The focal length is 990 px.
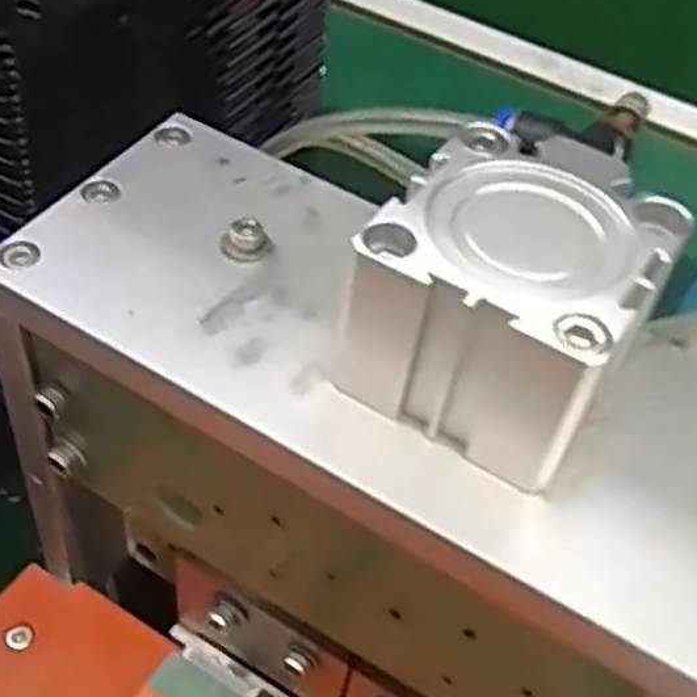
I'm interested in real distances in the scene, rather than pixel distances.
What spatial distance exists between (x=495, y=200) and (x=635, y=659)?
9.4 centimetres

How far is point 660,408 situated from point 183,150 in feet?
0.46

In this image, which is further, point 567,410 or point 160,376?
point 160,376

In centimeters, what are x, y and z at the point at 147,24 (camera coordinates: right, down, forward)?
(-10.0, -15.9, 49.7)

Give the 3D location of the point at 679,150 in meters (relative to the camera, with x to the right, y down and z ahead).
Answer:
(0.235, -0.140, 0.735)

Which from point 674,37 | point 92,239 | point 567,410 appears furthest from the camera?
point 674,37

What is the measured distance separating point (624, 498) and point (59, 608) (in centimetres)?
19.6

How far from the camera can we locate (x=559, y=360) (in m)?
0.18

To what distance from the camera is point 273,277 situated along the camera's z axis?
239 millimetres

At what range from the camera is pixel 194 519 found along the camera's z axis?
0.26 m

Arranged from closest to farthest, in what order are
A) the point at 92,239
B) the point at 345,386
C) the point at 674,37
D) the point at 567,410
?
the point at 567,410 < the point at 345,386 < the point at 92,239 < the point at 674,37

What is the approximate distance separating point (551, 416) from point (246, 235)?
92mm

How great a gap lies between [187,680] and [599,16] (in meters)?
0.89

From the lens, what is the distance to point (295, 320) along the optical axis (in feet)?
0.76

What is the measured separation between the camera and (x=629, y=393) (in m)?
0.22

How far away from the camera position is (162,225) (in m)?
0.25

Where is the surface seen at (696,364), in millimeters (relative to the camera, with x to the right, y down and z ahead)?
(80, 4, 236)

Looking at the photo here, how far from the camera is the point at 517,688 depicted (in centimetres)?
22.2

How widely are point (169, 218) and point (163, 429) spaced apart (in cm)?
5.3

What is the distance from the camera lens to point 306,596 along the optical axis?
248 mm

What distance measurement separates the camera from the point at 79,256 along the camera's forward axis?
23.9 centimetres

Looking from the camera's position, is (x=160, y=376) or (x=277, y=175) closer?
(x=160, y=376)

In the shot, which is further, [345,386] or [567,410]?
[345,386]
